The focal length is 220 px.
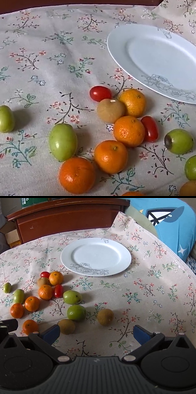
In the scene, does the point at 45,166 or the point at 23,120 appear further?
the point at 23,120

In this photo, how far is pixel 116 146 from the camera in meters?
0.200

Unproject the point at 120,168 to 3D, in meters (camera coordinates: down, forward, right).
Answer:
(0.063, 0.195, 0.022)

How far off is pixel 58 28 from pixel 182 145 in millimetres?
282

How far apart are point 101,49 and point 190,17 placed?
264mm

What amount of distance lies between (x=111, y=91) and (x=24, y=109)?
113 millimetres

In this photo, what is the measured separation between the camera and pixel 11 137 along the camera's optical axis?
0.213m

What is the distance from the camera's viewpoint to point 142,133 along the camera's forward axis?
0.732 ft

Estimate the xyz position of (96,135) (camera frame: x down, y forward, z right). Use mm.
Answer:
(40, 233, -1)

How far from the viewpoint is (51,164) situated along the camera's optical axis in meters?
0.201

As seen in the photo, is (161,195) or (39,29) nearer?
(161,195)

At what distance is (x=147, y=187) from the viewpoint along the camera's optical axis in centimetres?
20.1

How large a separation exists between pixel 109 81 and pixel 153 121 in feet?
0.287

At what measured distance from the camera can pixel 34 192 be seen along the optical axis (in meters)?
0.177

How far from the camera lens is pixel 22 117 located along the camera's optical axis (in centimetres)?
23.5

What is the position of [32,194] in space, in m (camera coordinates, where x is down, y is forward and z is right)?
(0.085, 0.175, -0.057)

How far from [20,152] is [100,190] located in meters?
0.087

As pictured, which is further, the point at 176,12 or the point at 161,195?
the point at 176,12

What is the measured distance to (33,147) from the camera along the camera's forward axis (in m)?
0.209

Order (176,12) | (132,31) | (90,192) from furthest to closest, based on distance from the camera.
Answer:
(176,12)
(132,31)
(90,192)

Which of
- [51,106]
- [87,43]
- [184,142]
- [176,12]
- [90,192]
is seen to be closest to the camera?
[90,192]

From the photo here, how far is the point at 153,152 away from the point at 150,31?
26.2 centimetres

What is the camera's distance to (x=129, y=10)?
476 millimetres
